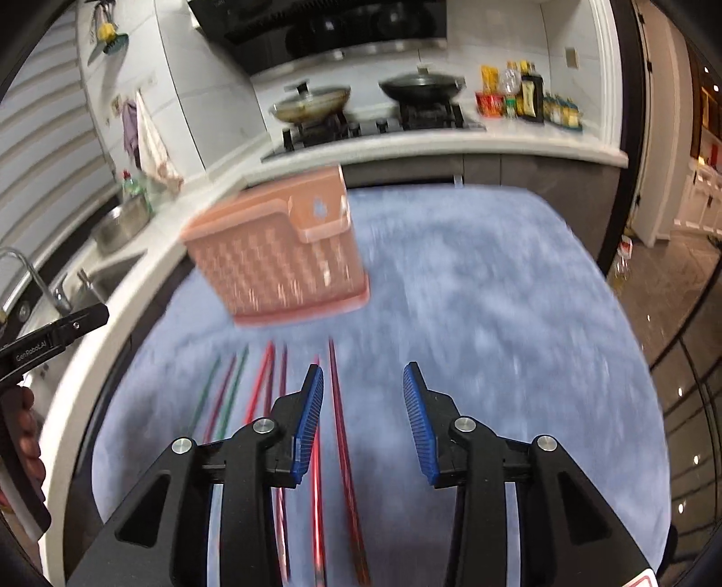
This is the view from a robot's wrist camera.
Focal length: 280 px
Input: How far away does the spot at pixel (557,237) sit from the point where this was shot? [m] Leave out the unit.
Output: 0.338
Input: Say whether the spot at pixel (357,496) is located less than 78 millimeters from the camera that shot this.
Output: Nope
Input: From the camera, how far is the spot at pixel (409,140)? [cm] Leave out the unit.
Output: 68.0
